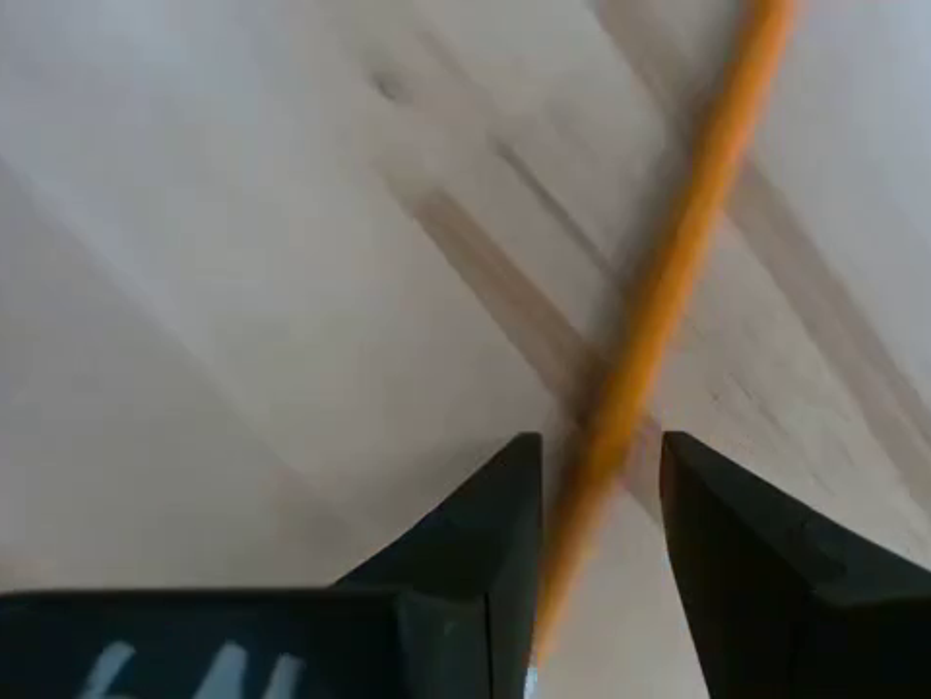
Question: How should I move, left or right, to get my gripper in line with the thin orange wooden pencil at (664,321)?
Answer: Relative to my fingers, the thin orange wooden pencil at (664,321) is on my right.

Question: How far is the thin orange wooden pencil at (664,321) in front of your fingers, counting only the direction they point? A rough figure will do.
Answer: The along-axis distance from the fingertips to the thin orange wooden pencil at (664,321) works out to 1 cm.

